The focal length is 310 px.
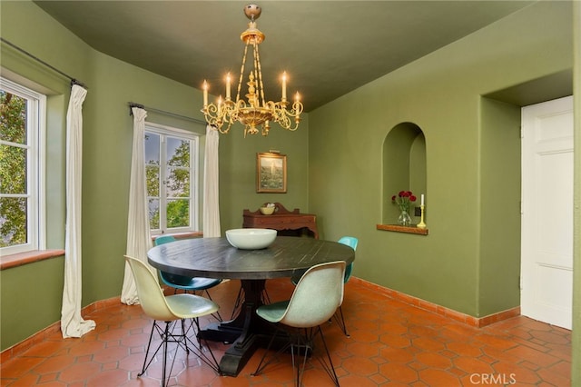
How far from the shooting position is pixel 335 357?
2.27 m

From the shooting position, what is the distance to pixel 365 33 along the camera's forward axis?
2.79m

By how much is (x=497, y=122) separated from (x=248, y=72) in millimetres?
2608

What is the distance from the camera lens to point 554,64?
230 cm

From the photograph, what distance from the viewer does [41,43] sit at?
246 centimetres

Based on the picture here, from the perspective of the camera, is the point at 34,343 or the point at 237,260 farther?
the point at 34,343

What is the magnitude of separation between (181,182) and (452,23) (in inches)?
136

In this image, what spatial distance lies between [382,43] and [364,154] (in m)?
1.44

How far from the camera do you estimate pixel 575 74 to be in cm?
103

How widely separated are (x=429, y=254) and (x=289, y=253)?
68.5 inches

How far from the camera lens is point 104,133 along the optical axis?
10.6 feet

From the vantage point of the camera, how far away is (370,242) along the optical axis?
3.98 metres

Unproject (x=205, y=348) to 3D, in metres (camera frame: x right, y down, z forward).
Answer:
(-0.65, 1.18, 2.38)

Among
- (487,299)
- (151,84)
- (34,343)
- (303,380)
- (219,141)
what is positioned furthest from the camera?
(219,141)

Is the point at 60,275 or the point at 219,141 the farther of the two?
the point at 219,141

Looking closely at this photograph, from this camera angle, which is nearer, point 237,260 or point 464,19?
point 237,260

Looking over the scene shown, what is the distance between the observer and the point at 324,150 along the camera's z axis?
489 cm

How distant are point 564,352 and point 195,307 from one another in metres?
2.71

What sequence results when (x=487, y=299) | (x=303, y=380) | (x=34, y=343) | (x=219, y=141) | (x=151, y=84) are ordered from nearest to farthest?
(x=303, y=380), (x=34, y=343), (x=487, y=299), (x=151, y=84), (x=219, y=141)

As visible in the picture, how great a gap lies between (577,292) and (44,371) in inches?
114

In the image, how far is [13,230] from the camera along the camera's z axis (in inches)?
97.0

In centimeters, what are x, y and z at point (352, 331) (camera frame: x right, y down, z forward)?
(54, 119, 271)

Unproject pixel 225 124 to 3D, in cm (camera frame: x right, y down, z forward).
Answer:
(-94, -99, 451)
